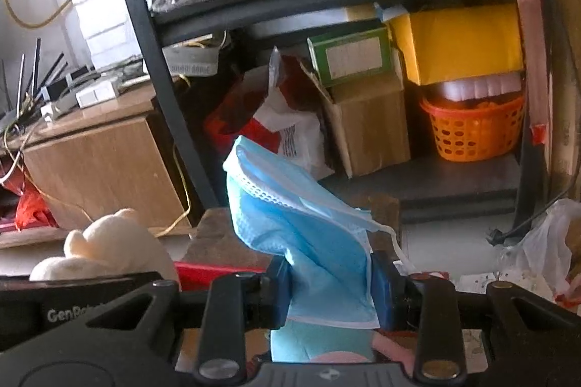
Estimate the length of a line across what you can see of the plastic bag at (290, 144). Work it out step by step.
True size ≈ 24.5 cm
Opposite edges: (238, 82), (319, 179)
Apparent size = √((319 − 238)² + (179 − 82)²) = 126 px
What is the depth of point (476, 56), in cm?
53.2
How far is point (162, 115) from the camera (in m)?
0.595
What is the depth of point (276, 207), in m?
0.123
